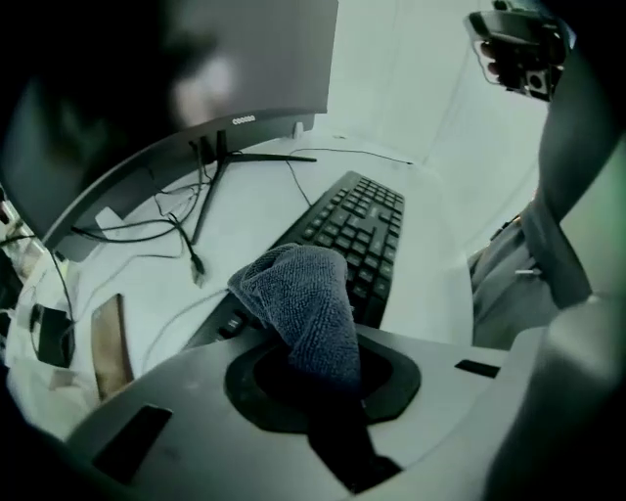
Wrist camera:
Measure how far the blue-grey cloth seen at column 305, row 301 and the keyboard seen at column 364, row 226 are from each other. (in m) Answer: About 0.150 m apart.
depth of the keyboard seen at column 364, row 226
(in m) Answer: The camera is 0.191 m from the keyboard seen at column 364, row 226.
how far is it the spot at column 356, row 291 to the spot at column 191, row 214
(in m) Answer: That's roughly 0.256 m.
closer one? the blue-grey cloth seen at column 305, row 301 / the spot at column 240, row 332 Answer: The blue-grey cloth seen at column 305, row 301 is the nearer one.
